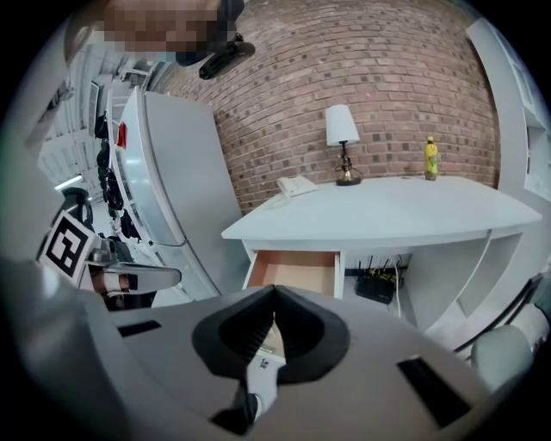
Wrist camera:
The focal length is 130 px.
Query: What depth does the camera see the spot at (282, 145) at? Answer in millimetres. A rough figure will do. Return JSON.
Result: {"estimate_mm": 743}
Query: Tell me which of the spot at (357, 292) and the spot at (387, 208) sits nearer to the lens. Return JSON.
Result: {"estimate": "spot at (387, 208)"}
Query: quick q: the spot at (241, 174) under 600 mm from the cam? Return JSON.
Result: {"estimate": false}
